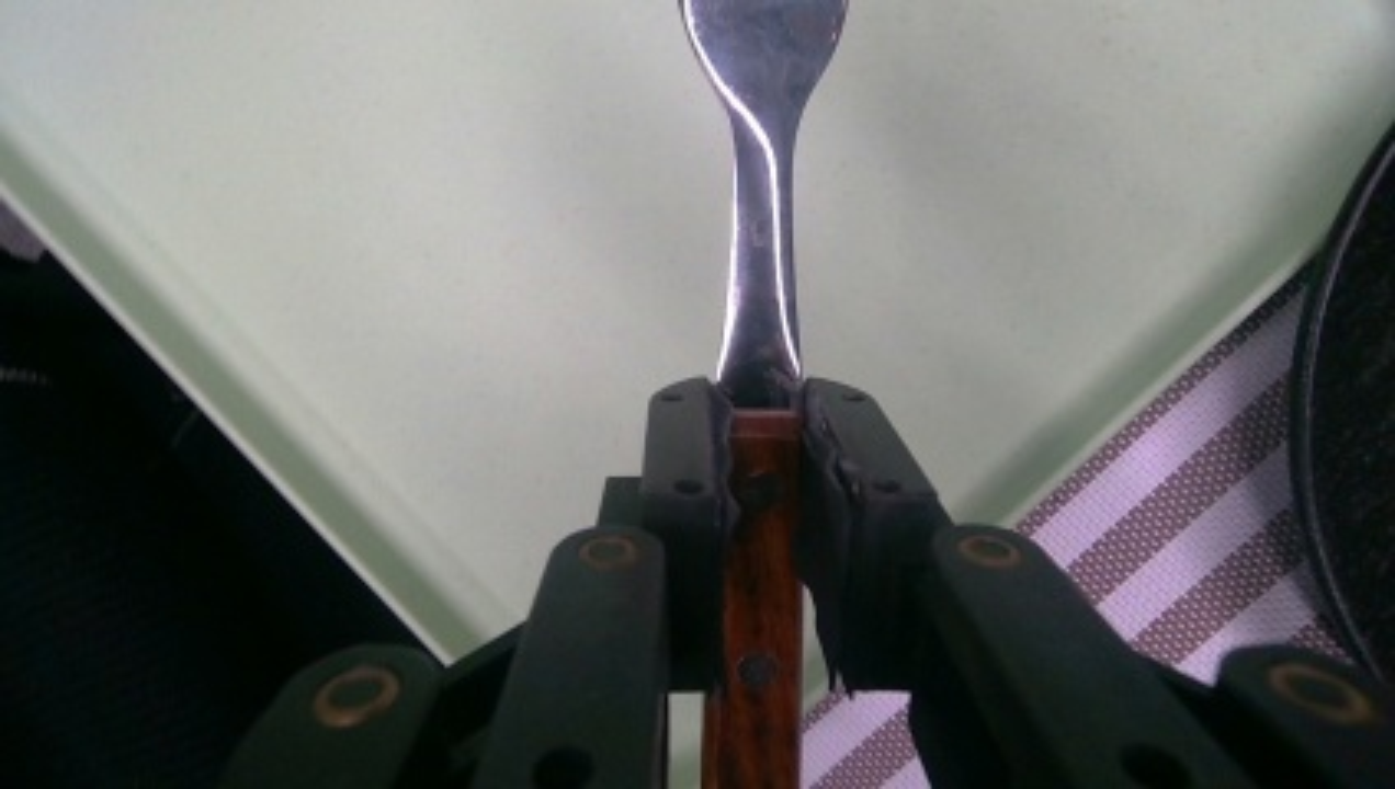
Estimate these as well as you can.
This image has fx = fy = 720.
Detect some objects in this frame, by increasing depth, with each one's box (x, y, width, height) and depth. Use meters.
1. black round pan: [1290, 128, 105, 553], 0.141 m
2. striped cloth placemat: [803, 276, 539, 513], 0.168 m
3. light green tray: [0, 0, 1395, 658], 0.191 m

